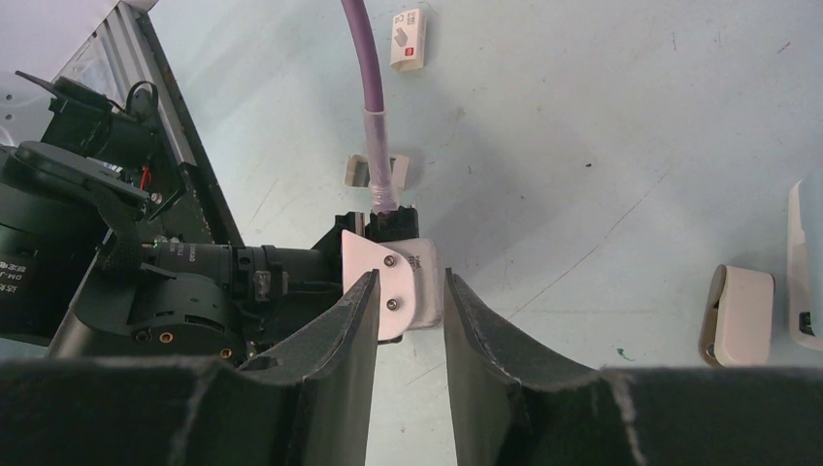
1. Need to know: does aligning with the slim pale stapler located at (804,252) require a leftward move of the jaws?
No
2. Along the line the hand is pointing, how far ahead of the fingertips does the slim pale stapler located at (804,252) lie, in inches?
2.8 inches
